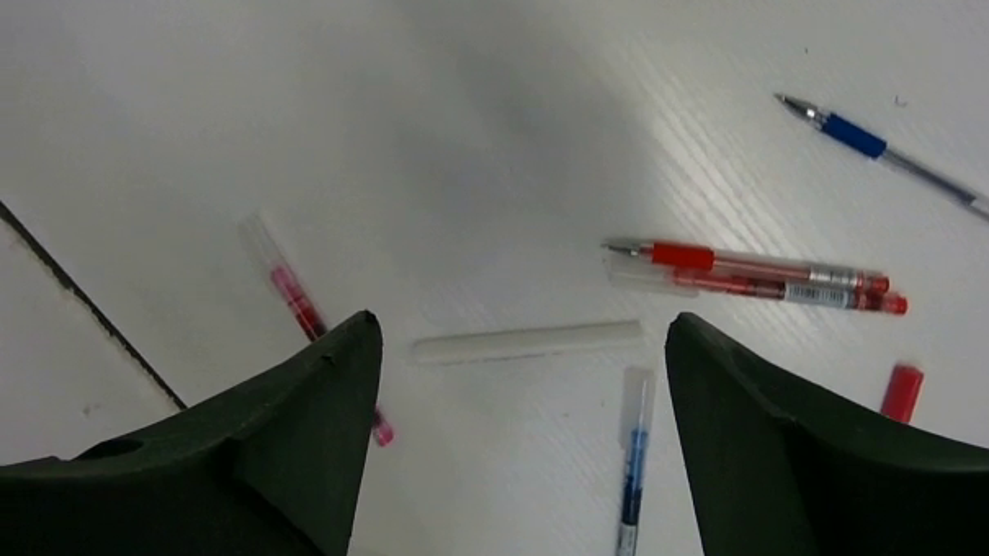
[request] With y pointing up, when moving the mouse from the blue-ink pen near <630, 488> to the small red cap near <899, 390>, is the vertical offset positive or negative?
[reply] Positive.
[request] Which appears later when sweeping across the photo from left to right, the red-ink pen near <303, 300> or the blue pen near <908, 161>?
[reply] The blue pen.
[request] Suppose the red-ink pen near <303, 300> gets packed so it sits right over the small red cap near <899, 390>. In the photo, does the red-ink pen near <303, 300> move right or left?
[reply] Right.
[request] If a horizontal line swept up the image from its bottom edge, which would it touch first, the red-ink pen near <303, 300> or the blue-ink pen near <630, 488>?
[reply] The blue-ink pen.
[request] Scanning the photo from top to bottom, which of the white stick near <523, 342> or the blue pen near <908, 161> would you reach first?
[reply] The blue pen.
[request] Suppose the image is a map with north at the top. Is the blue pen near <908, 161> north of the red-ink pen near <303, 300>?
[reply] Yes.
